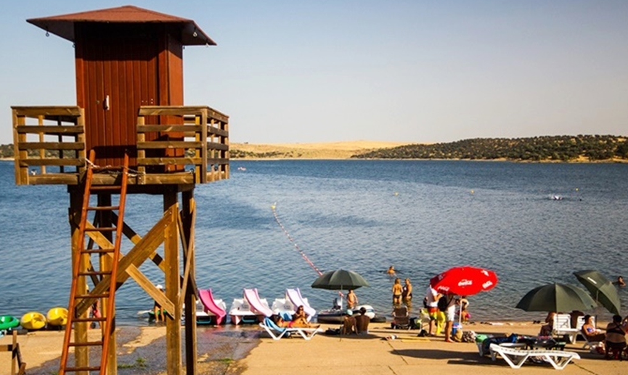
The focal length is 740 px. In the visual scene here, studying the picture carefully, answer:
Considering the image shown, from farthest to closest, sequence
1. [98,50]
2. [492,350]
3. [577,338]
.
1. [577,338]
2. [492,350]
3. [98,50]

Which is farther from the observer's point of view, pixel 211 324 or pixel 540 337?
pixel 211 324

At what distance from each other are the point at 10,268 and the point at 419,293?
71.2 feet

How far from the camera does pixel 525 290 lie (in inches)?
1298

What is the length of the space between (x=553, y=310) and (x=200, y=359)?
8.61m

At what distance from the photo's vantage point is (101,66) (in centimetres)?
1250

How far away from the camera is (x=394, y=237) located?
2052 inches

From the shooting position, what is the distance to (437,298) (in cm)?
2220

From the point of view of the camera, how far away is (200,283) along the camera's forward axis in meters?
34.7

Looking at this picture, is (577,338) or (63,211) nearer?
(577,338)

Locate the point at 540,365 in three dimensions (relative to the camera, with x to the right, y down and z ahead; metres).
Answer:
(5.15, 4.04, 16.83)

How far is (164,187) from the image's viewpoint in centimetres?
1246

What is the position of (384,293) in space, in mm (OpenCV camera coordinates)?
(3103, 4628, 32395)

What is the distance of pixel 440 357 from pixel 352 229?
39.1 meters

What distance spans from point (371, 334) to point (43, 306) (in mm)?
14657

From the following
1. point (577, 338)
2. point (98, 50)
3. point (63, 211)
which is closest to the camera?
point (98, 50)

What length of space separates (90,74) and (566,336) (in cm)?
1407

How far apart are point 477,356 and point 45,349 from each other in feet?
36.3

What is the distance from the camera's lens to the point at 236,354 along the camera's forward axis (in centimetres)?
1863

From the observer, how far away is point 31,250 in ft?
151

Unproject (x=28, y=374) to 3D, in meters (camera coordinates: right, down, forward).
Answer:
(-6.47, 4.22, 16.69)

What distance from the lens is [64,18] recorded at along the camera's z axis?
39.1 feet

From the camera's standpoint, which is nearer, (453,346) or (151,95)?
(151,95)
